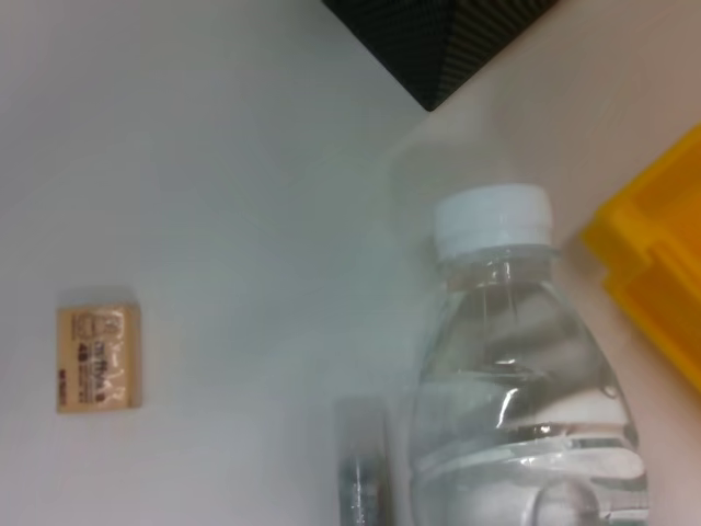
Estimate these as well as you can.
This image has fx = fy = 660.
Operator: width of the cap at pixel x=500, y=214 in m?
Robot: 0.017
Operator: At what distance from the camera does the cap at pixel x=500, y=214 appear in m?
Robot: 0.185
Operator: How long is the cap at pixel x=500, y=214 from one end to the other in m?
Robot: 0.033
